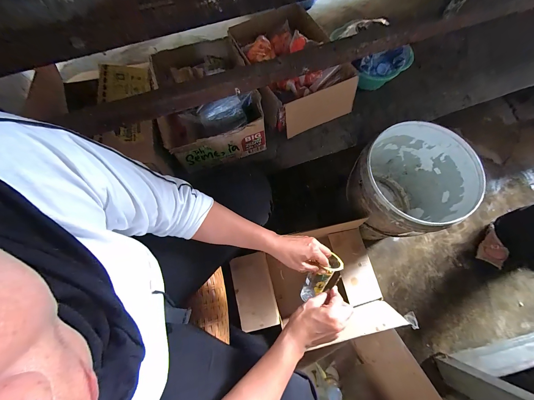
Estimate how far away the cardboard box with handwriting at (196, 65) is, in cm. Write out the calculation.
Edges: (190, 44), (218, 164)
Physical size: about 34.9 cm
Size in pixels = sqrt((218 - 190)^2 + (164 - 44)^2) = 123 px
Focal length: about 230 px
Distance from the camera = focal length * physical size / size in pixels = 230 * 34.9 / 123 = 65.3 cm
